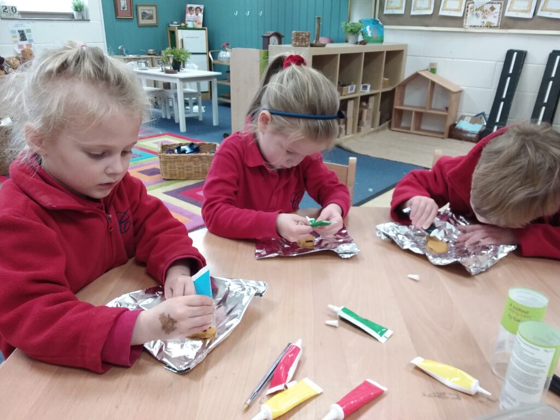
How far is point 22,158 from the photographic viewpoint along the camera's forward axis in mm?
742

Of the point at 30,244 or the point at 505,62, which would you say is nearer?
the point at 30,244

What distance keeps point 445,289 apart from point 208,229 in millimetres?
559

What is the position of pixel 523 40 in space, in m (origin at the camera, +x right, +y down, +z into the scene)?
(1.99, -1.38, 3.48)

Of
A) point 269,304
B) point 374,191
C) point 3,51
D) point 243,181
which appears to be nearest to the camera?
point 269,304

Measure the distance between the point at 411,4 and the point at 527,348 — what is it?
4.08 meters

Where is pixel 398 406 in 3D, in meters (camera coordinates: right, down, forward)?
(0.16, 0.26, 0.57)

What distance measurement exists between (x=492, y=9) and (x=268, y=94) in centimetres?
334

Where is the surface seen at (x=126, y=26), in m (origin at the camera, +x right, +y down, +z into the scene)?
(-1.96, -2.34, 5.45)

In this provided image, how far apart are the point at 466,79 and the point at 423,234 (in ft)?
11.0

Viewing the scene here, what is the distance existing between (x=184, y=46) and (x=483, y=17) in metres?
3.77

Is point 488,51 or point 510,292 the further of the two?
point 488,51

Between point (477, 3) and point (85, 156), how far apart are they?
386 cm

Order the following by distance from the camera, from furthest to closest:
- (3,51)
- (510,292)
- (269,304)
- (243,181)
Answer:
1. (3,51)
2. (243,181)
3. (269,304)
4. (510,292)

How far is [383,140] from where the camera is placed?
153 inches

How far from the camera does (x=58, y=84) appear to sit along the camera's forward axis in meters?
0.69

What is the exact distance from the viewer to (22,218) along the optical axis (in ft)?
2.13

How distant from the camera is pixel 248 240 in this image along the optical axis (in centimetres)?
102

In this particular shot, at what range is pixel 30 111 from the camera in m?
0.70

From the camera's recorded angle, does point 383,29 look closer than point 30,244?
No

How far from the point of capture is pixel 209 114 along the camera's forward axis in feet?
17.0

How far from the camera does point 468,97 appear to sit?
3885mm

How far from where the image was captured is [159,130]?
4.26 m
